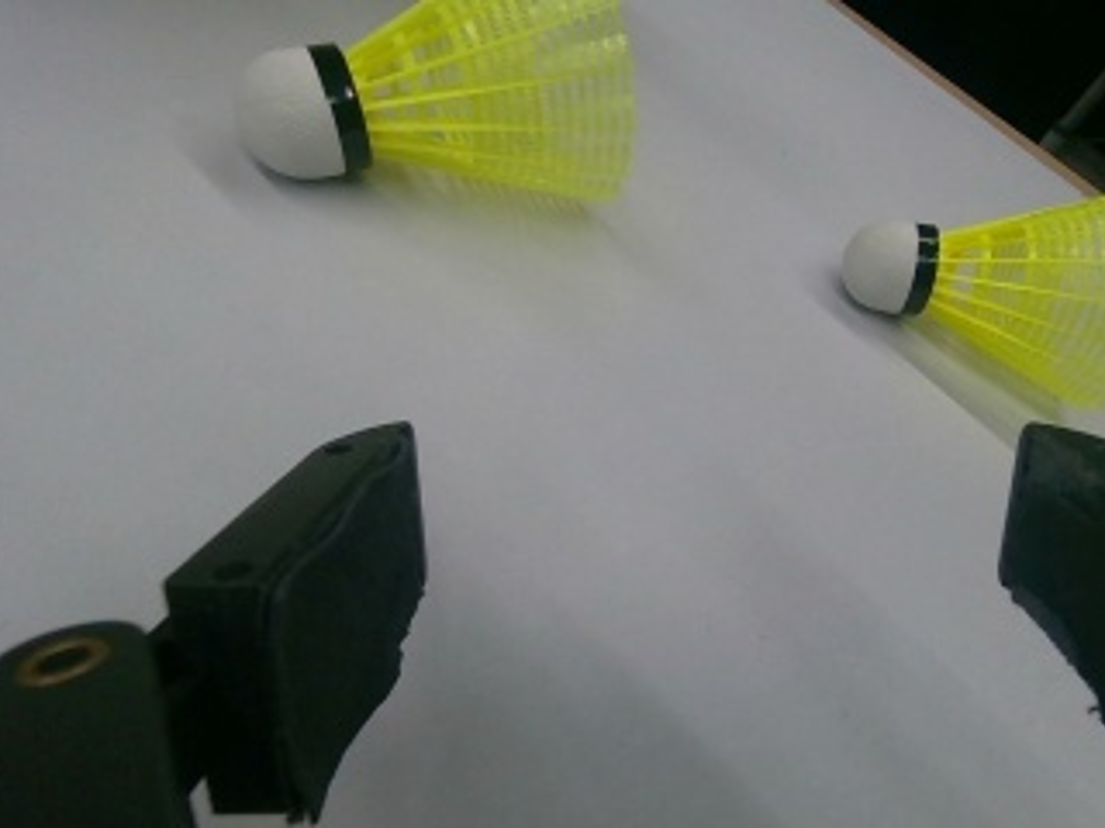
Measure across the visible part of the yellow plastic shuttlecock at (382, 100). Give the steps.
Real size ≈ 8.4 cm
Edges: (236, 100), (633, 100)
Size in the image = 633 - 236 = 397 px
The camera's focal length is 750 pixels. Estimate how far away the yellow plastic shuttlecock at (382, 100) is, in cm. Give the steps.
Distance from the camera = focal length × real size / size in the image = 750 × 8.4 / 397 = 15.9 cm
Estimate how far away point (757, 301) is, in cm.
20.7
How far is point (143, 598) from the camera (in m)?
0.10
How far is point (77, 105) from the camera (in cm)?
15.9
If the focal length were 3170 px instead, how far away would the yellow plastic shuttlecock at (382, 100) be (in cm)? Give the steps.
Distance from the camera = focal length × real size / size in the image = 3170 × 8.4 / 397 = 67.1 cm
